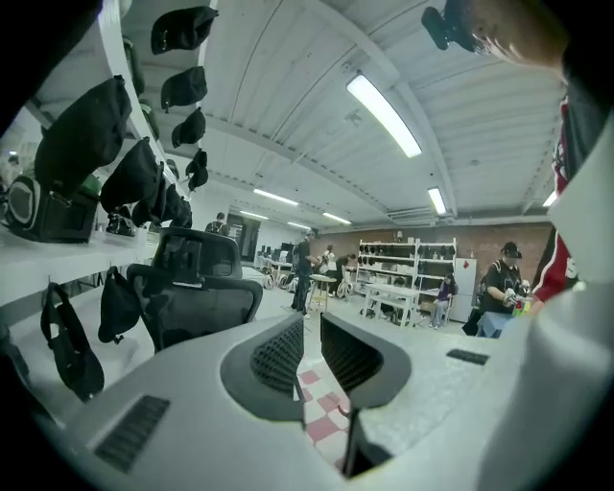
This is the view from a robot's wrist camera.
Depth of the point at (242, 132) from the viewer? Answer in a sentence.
Along the camera's viewing axis, the point at (242, 132) is 1.78m out.
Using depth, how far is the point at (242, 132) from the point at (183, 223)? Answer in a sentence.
The real-world distance between the point at (242, 132) and the point at (183, 223) is approximately 1.80m.
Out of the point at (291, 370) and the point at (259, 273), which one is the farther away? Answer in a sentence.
Between the point at (291, 370) and the point at (259, 273), the one lying at greater depth is the point at (259, 273).
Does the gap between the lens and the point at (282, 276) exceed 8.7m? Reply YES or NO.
NO.
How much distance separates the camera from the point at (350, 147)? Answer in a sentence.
Along the camera's viewing axis, the point at (350, 147) is 1.98m out.
